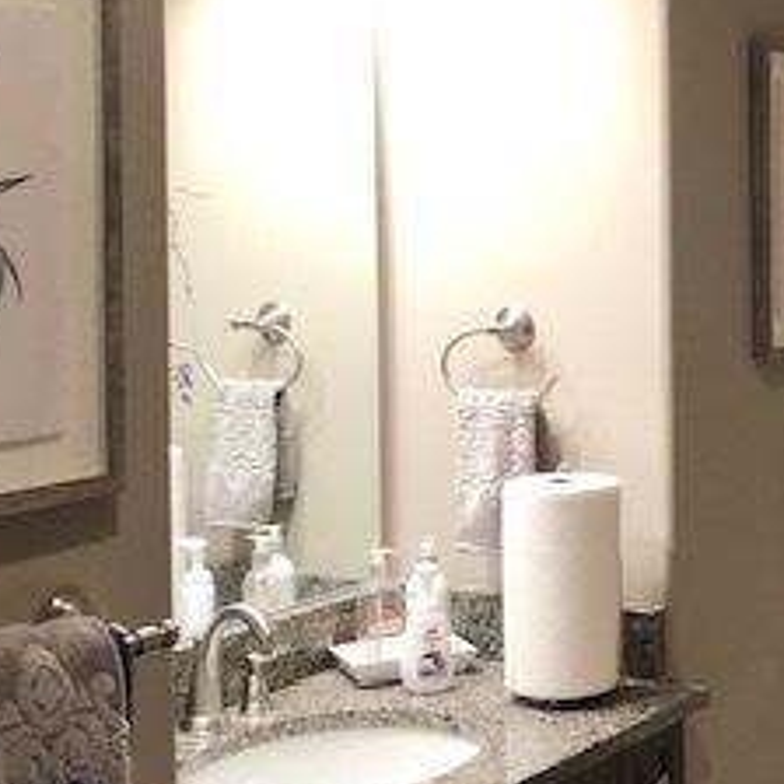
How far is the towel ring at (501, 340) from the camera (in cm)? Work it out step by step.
Edge pixels: (442, 347), (536, 347)
Actual size ≈ 13.6 cm
Size in pixels = 536 − 442 = 94 px
Focal length ≈ 1860 px
Depth = focal length × actual size / size in pixels = 1860 × 13.6 / 94 = 269.1 cm
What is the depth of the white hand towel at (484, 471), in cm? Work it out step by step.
Edge pixels: (494, 387), (494, 552)
Actual size ≈ 23.4 cm
Size in pixels = 552 − 387 = 165 px
Depth = focal length × actual size / size in pixels = 1860 × 23.4 / 165 = 263.8 cm
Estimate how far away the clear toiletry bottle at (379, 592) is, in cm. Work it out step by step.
Edge pixels: (381, 545), (381, 638)
Actual size ≈ 13.4 cm
Size in pixels = 638 − 545 = 93 px
Depth = focal length × actual size / size in pixels = 1860 × 13.4 / 93 = 268.0 cm
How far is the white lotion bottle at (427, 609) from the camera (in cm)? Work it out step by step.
Edge pixels: (427, 542), (427, 692)
Actual size ≈ 20.4 cm
Size in pixels = 692 − 542 = 150 px
Depth = focal length × actual size / size in pixels = 1860 × 20.4 / 150 = 253.0 cm
